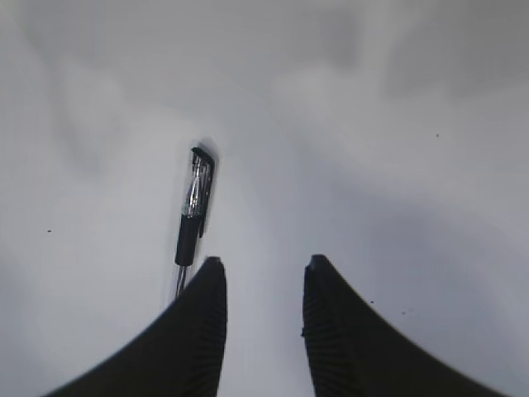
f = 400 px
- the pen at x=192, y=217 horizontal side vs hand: Left.
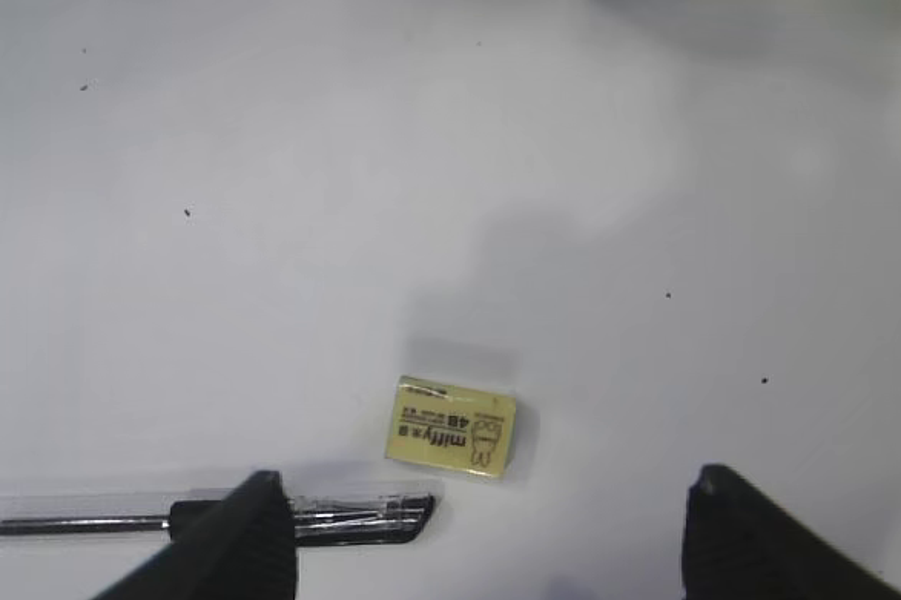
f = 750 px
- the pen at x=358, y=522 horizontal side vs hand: Left.
